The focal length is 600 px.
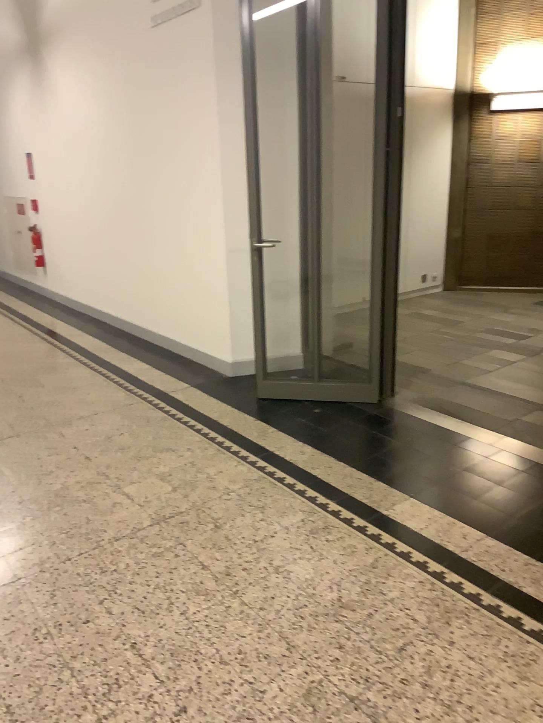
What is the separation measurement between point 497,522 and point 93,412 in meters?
2.53

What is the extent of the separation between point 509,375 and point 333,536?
2374mm

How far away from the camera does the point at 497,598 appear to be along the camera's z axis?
2.14 metres

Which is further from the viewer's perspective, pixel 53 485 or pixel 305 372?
pixel 305 372

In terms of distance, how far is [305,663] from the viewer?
188cm

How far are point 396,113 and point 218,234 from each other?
1485mm

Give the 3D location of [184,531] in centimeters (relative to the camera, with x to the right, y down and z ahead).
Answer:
(-37, 76, 260)

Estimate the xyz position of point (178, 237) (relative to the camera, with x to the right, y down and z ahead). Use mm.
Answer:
(-724, -915, 4742)

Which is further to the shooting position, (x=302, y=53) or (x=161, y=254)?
(x=161, y=254)

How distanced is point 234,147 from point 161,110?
937 mm

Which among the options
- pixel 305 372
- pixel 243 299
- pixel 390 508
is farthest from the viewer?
pixel 243 299

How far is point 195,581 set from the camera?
2.27 m

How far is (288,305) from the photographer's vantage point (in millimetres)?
4441

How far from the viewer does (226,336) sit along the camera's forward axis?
450 cm

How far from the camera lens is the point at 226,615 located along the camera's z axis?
2094 mm

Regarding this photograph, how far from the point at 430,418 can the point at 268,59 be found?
8.44 feet

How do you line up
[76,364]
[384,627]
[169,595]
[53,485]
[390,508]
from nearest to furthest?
[384,627] < [169,595] < [390,508] < [53,485] < [76,364]

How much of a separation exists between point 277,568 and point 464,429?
1643 mm

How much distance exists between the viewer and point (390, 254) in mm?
3711

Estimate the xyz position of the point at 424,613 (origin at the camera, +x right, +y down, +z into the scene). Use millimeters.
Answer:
(531, 895, 2082)

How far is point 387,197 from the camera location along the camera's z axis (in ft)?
11.7

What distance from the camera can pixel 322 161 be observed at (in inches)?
140

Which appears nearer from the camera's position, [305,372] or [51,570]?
[51,570]
